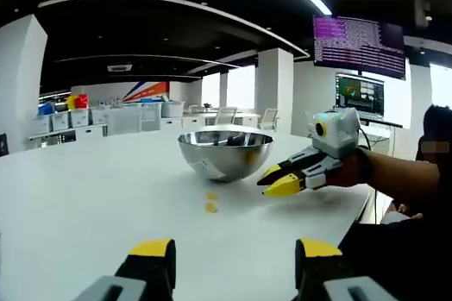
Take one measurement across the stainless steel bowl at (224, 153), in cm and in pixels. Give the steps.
Actual size ~ 15.7 cm
Edge pixels: (183, 154), (267, 157)
Size in the image = sqrt((267 - 183)**2 + (157 - 154)**2) = 84 px
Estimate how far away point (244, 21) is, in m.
2.848
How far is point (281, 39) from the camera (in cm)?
358.9
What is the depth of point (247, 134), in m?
0.448
